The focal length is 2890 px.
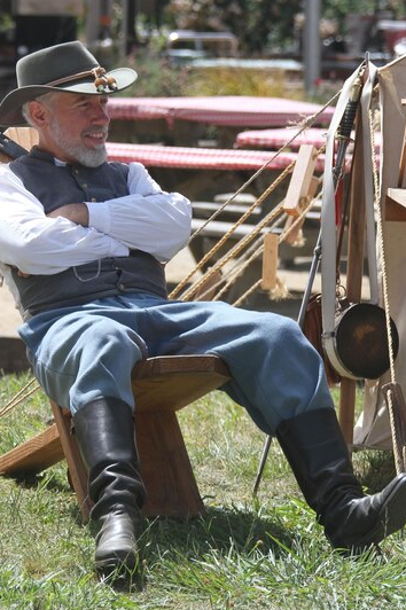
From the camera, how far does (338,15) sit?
46.7m

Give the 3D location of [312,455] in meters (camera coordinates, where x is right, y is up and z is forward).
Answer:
(0.30, -0.41, 7.80)

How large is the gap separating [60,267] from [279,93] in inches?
567

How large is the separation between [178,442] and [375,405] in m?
1.24

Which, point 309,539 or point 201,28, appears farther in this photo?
point 201,28

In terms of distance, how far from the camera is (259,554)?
24.7 ft

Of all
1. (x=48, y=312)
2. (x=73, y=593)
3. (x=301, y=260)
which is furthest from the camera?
(x=301, y=260)

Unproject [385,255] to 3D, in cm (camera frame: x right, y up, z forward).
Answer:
(60, 16, 952)

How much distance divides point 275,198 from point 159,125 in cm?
308

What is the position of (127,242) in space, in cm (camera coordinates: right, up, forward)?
(-22, 19, 865)

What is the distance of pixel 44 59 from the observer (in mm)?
8951

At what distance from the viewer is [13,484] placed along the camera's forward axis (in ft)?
30.2

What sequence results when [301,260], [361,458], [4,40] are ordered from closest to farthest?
[361,458] → [301,260] → [4,40]

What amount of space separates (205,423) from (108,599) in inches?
153

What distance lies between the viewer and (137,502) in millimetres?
7484

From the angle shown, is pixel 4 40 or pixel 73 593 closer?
pixel 73 593

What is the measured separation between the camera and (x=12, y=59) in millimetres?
35426

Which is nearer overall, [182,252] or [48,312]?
[48,312]

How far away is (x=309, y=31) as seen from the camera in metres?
25.3

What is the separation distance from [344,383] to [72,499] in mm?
1009

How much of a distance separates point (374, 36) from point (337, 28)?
9.02 meters

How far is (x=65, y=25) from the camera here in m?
32.1

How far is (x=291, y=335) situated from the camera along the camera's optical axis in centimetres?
799
